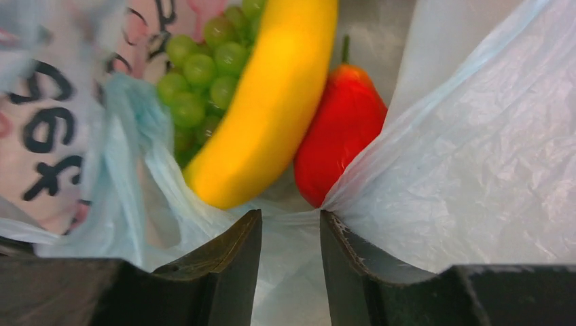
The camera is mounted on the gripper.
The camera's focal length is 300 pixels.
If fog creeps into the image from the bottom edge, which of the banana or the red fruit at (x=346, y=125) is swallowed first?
the banana
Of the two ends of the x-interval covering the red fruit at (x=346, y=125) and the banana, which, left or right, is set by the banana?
left
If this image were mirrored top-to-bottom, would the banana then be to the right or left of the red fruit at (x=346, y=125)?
left
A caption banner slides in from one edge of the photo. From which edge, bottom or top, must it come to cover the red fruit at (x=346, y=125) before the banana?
top
